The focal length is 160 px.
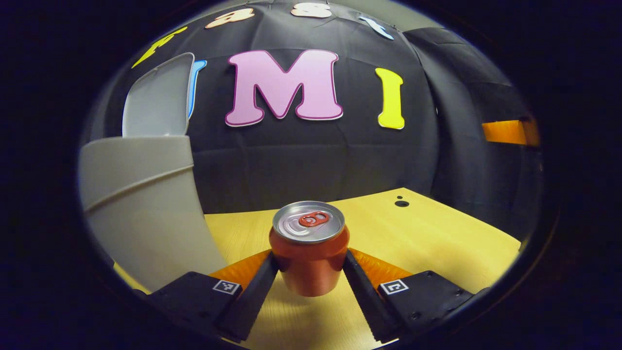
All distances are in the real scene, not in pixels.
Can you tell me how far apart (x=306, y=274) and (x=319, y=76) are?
530 millimetres

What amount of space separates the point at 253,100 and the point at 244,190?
1.069 feet

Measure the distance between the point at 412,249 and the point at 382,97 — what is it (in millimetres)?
559

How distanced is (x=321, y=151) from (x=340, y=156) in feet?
0.235

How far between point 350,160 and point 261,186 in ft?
1.067

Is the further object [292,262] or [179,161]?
[179,161]

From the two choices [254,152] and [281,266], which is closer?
[281,266]

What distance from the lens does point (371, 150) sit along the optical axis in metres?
0.534

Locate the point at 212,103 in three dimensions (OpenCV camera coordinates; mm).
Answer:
(-294, -260, 342)

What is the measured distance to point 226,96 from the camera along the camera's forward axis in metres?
0.347

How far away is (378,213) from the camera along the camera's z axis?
46.8cm

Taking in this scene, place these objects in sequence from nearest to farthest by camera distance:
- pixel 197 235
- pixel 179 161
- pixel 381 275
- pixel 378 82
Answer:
pixel 381 275 < pixel 179 161 < pixel 197 235 < pixel 378 82

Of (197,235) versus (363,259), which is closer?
(363,259)

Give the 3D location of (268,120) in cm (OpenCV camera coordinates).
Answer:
(-12.2, -19.8, 41.2)

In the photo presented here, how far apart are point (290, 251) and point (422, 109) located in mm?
792

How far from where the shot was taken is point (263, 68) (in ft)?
1.092

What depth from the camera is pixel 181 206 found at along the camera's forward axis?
143 mm

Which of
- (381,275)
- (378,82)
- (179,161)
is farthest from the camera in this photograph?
(378,82)

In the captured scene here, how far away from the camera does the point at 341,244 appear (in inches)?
3.95

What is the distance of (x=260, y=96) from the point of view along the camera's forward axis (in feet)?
1.226

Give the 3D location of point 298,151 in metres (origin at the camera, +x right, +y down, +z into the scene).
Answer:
(-0.039, -0.101, 0.475)

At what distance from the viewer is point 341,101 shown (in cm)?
43.4

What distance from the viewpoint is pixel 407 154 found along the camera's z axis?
58.5 centimetres
